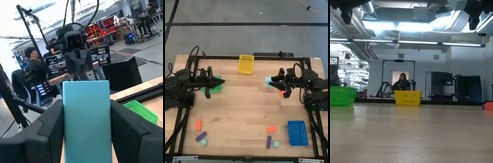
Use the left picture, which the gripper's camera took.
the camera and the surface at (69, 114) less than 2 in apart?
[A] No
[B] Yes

[A]

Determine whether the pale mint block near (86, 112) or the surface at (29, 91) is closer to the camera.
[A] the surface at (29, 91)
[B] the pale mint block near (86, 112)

[B]

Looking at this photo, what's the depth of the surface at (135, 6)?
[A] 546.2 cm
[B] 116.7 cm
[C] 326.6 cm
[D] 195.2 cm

[A]

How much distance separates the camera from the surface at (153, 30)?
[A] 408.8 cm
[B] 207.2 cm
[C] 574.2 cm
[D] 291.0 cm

[C]

